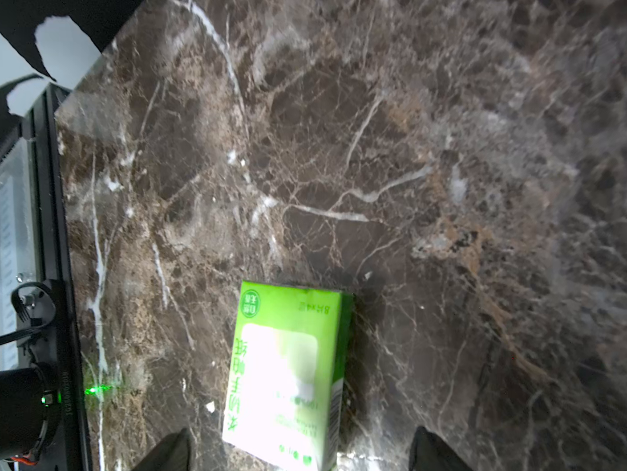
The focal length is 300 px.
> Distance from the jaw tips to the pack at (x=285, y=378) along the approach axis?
Roughly 32 millimetres.
